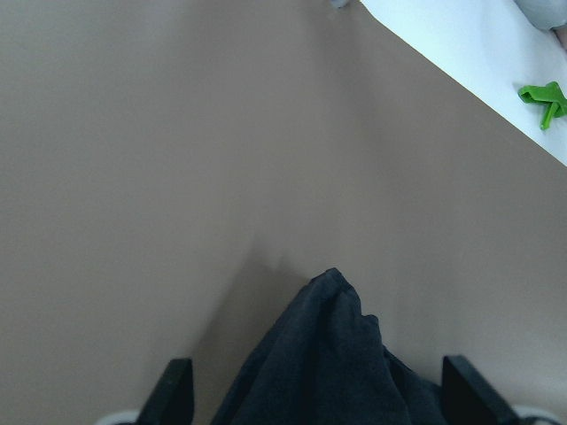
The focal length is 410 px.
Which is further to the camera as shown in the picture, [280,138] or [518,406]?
[518,406]

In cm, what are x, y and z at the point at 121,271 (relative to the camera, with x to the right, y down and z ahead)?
(-9.2, 3.2, 23.4)

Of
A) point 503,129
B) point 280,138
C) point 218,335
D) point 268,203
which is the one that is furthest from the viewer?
point 503,129

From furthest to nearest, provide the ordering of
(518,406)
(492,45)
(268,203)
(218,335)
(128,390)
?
(492,45)
(518,406)
(268,203)
(218,335)
(128,390)

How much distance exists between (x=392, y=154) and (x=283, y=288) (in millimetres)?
199

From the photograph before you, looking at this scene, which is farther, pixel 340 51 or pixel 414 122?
pixel 414 122

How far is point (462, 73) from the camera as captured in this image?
0.68 metres

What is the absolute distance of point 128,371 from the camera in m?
0.22

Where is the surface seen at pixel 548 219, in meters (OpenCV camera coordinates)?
(0.353, 0.006, 0.547)

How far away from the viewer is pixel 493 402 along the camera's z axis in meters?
0.11

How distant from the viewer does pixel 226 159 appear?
0.30 metres

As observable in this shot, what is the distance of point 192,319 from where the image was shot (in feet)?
0.81

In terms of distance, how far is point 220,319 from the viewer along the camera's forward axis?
10.11 inches

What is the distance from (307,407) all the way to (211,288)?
0.10m

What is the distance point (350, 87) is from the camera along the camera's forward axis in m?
0.41

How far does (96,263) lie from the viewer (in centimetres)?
22.8

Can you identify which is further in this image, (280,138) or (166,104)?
(280,138)

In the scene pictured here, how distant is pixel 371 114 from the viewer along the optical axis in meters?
0.42

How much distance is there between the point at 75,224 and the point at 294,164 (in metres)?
0.17

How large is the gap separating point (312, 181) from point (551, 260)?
37.5cm

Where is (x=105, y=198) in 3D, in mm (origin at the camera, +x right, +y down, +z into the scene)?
(-105, -9, 244)

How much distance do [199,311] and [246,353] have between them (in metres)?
0.04

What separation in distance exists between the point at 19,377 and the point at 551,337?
51.3 cm
